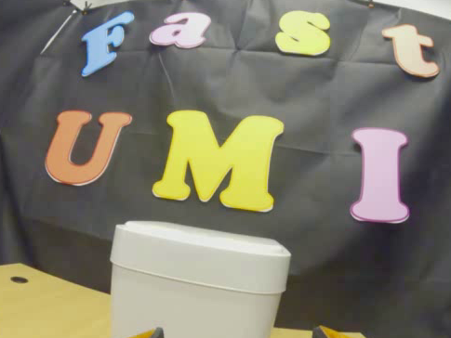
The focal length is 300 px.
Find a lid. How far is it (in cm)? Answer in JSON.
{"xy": [197, 255], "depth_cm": 28.1}
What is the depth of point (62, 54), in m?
0.918
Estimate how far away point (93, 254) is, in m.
0.810
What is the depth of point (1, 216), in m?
0.850
